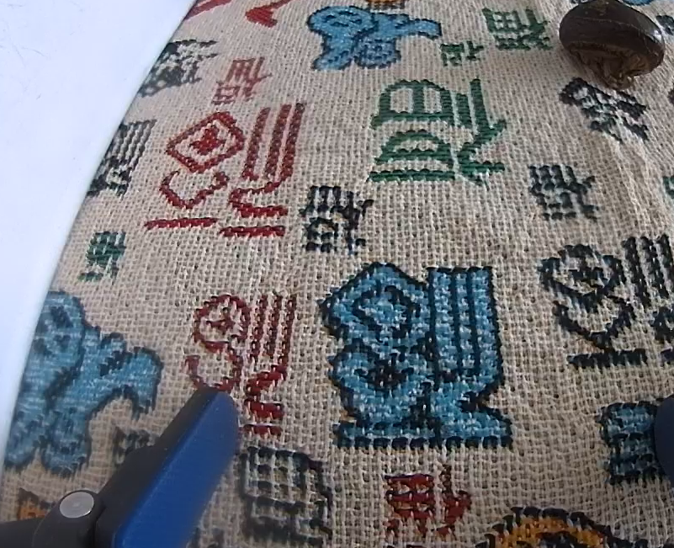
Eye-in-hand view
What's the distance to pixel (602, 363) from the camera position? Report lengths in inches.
Around 4.5 inches.

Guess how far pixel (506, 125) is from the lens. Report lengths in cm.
Around 16.5 centimeters.

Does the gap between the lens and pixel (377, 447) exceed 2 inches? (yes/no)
Yes.

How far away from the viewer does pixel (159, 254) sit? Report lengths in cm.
Around 15.5 centimeters.

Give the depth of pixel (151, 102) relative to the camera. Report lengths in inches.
Around 8.1 inches.

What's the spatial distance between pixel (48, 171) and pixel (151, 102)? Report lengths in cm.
Around 6.6 centimeters.

